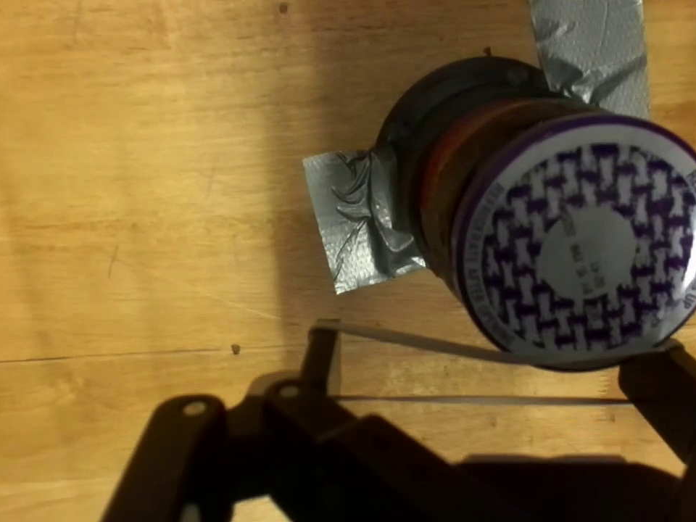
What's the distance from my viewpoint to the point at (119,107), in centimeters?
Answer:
25.5 cm
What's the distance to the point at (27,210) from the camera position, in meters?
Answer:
0.274 m
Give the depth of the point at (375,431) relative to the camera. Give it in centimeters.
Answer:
9.4 cm
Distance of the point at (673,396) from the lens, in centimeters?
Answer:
12.7 cm
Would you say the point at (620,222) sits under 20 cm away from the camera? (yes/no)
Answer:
yes
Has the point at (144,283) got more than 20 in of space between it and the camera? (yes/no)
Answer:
no
